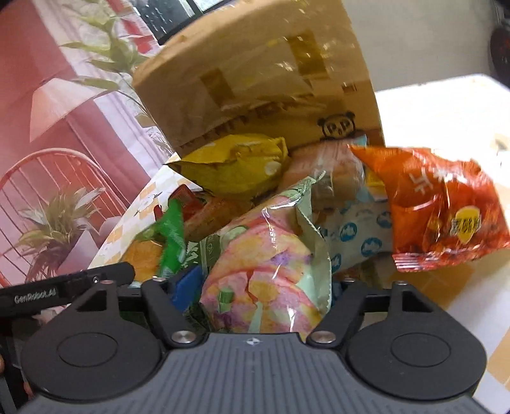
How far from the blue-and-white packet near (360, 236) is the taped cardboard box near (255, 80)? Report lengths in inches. 7.8 in
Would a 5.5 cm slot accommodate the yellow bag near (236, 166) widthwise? no
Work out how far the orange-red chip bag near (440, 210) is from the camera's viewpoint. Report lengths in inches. 4.7 in
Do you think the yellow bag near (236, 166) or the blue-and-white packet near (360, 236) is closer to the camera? the blue-and-white packet
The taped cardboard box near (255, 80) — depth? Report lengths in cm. 23.9 cm
